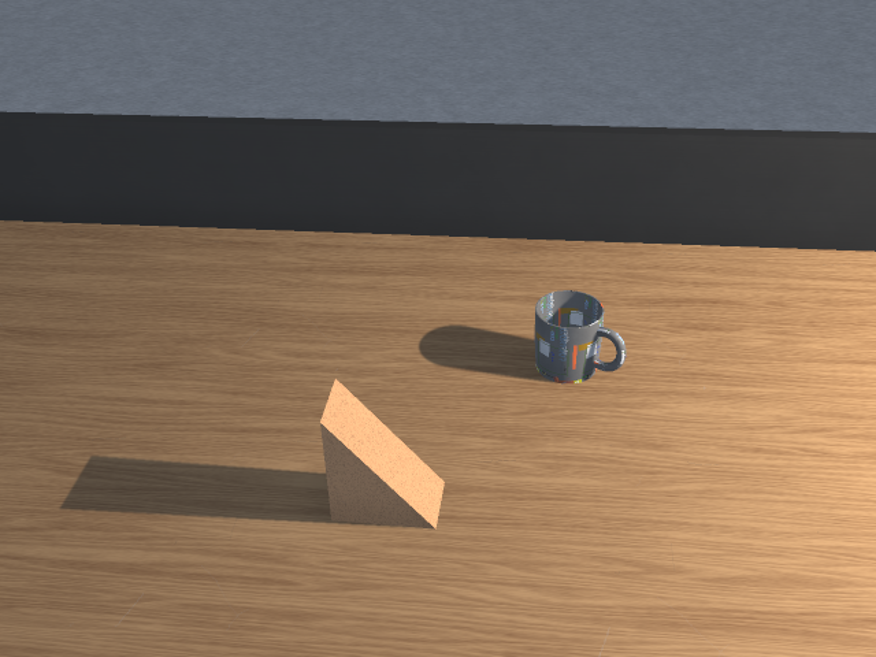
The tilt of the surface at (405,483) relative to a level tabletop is 51°.
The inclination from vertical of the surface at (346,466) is 0°.
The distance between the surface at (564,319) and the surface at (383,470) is 31.3 centimeters.
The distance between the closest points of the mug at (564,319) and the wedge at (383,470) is 18.7 centimeters.
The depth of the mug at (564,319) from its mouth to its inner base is 7.1 centimeters.
